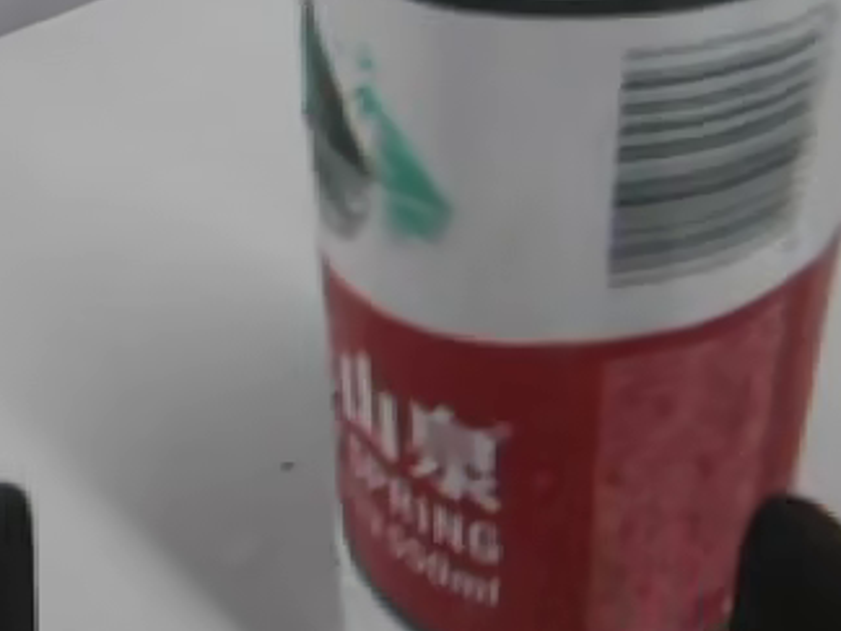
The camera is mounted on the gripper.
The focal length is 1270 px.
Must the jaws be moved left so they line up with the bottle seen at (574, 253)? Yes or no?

no

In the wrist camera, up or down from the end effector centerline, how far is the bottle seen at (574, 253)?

up 3.4 cm

